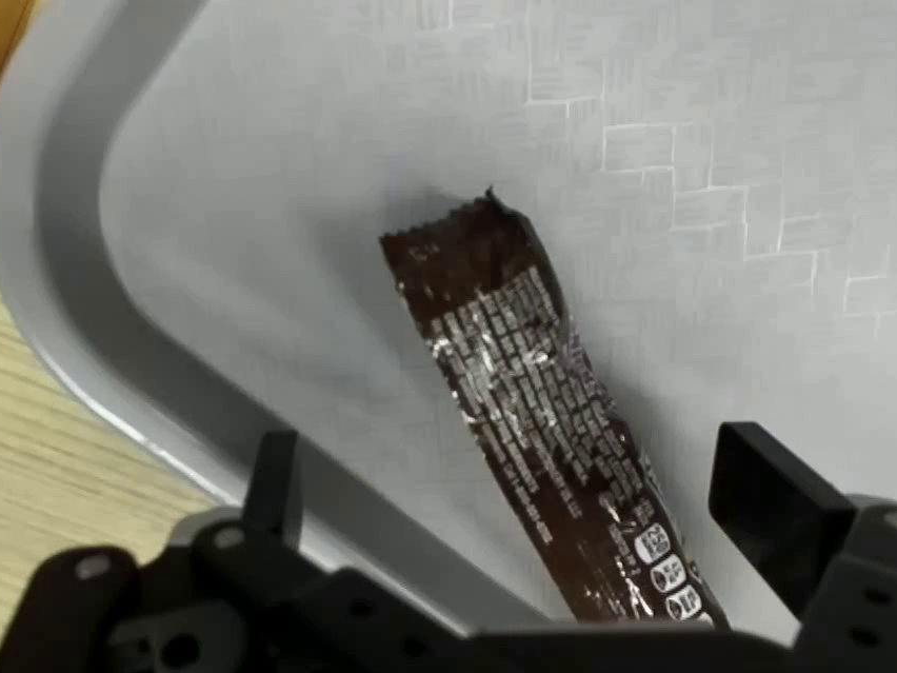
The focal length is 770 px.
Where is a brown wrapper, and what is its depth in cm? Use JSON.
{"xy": [475, 277], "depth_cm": 14.9}
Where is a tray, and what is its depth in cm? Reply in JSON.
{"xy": [756, 154], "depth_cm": 17.3}
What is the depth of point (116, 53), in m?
0.158
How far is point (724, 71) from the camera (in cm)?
16.8
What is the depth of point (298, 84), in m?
0.168
